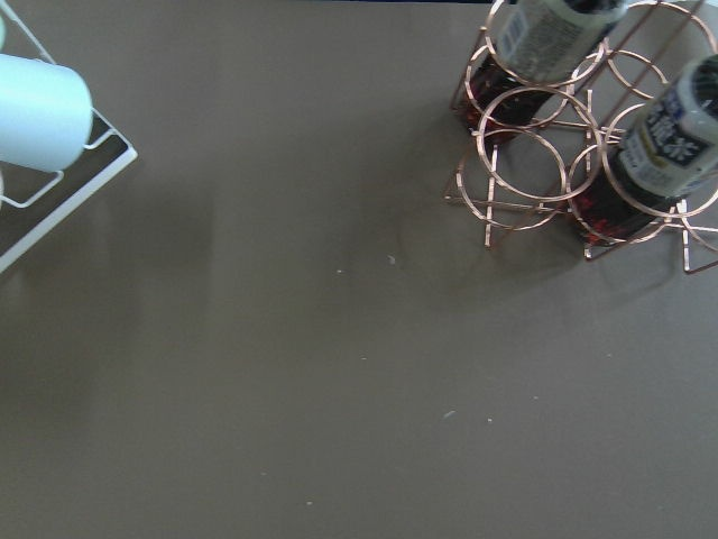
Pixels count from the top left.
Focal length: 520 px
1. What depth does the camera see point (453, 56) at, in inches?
19.8 in
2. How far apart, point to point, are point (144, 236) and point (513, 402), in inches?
13.3 in
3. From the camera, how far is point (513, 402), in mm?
426 mm
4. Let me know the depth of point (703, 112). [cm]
29.5 cm
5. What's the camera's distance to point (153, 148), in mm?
466 mm
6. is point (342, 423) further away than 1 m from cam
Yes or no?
no
